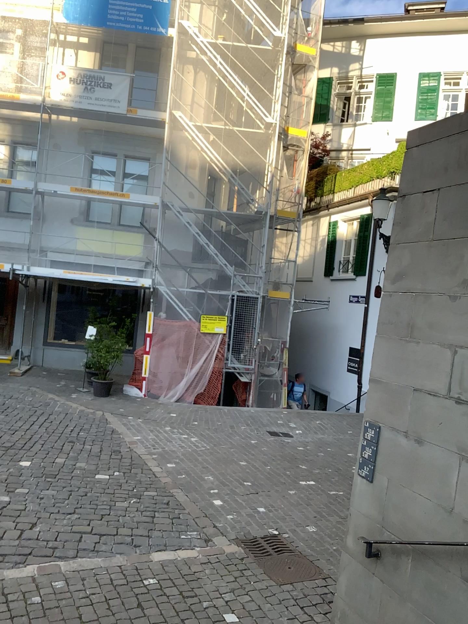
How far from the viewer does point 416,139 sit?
3.18 metres

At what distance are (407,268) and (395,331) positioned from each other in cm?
40

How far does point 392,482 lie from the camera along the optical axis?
3076 mm

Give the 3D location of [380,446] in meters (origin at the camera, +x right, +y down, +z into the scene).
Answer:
(0.91, 0.87, 3.22)

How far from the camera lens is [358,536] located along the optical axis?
10.9 ft

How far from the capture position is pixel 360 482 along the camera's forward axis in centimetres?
337

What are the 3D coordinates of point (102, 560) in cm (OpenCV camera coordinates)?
(-111, 217, 443)

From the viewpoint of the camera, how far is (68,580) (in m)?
4.09

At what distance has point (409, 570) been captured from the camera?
2869 millimetres

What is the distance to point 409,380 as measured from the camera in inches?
120

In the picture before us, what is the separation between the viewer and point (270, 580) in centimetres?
436

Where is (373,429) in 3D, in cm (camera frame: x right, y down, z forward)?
(89, 79, 331)

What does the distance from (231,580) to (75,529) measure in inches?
62.7

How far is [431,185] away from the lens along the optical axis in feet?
10.1
